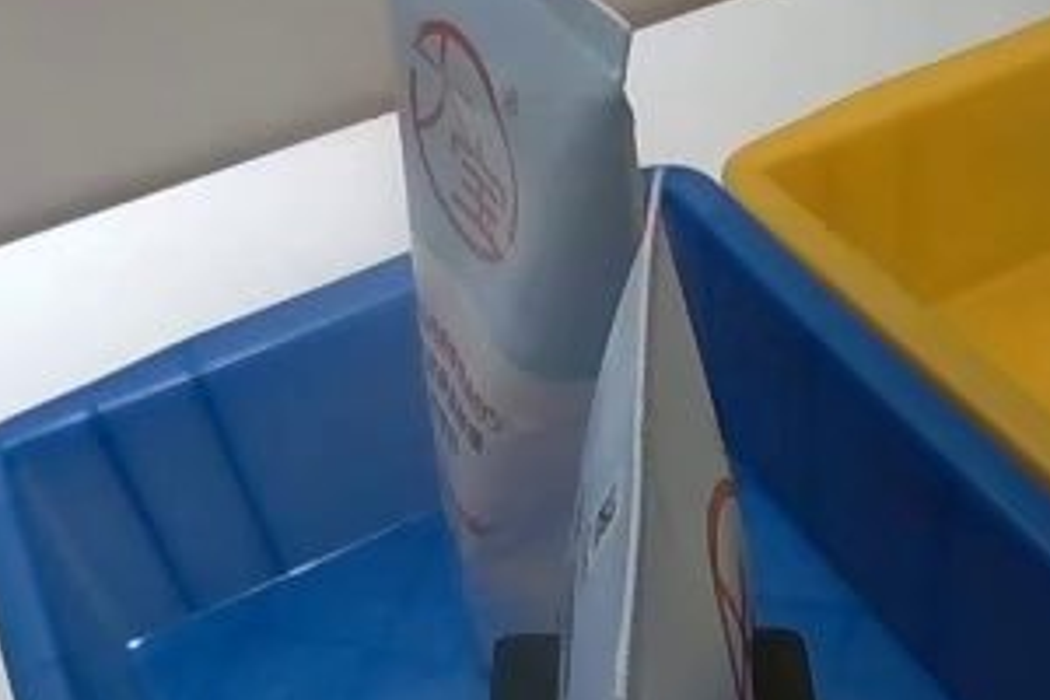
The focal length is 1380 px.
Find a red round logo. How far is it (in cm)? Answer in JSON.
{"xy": [456, 124], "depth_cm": 21.3}
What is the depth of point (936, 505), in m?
0.267
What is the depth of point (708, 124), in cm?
46.3
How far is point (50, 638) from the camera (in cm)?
24.9
